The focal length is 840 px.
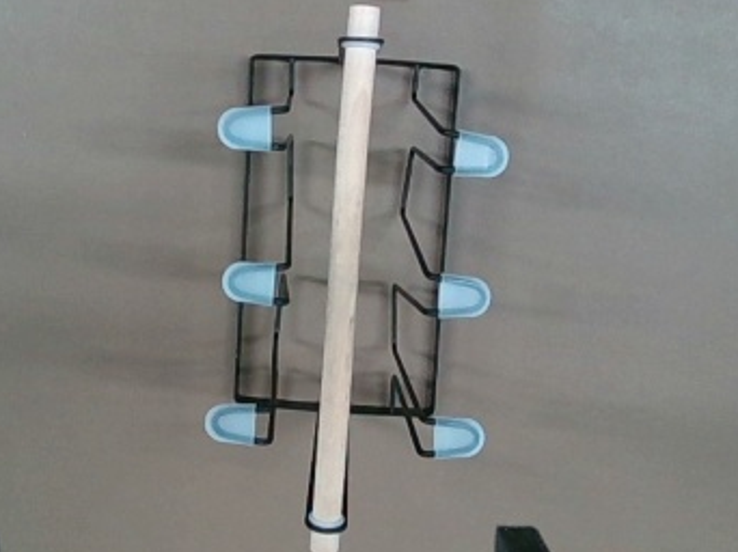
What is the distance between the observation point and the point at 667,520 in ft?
1.924

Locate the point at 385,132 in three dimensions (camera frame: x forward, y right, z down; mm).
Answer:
(530, 10, -92)

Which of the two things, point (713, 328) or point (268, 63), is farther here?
point (713, 328)

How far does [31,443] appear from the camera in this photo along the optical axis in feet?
1.860

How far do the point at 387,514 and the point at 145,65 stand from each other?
34.0cm

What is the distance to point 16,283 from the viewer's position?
54.4 centimetres

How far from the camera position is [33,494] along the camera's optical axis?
57.4 centimetres

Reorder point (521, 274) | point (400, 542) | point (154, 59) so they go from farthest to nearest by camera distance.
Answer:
point (400, 542), point (521, 274), point (154, 59)

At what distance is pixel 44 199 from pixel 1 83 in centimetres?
8.0

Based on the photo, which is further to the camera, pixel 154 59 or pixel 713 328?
pixel 713 328

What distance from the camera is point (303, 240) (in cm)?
54.3

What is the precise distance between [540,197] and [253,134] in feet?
0.755

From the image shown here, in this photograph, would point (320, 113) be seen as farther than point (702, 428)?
No

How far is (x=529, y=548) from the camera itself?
0.466 ft

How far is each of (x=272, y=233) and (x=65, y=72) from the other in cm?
16.9

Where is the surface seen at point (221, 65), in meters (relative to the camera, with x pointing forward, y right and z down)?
(0.519, -0.094, -0.134)

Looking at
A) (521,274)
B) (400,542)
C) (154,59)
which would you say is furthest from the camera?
(400,542)

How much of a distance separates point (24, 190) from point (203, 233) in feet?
0.400

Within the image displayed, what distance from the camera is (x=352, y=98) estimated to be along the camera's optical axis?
35.5cm

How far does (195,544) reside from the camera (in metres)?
0.584

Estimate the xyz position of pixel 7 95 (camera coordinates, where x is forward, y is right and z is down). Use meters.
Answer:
(0.519, -0.234, -0.117)

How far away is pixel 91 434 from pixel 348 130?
324mm

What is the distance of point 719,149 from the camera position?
537mm
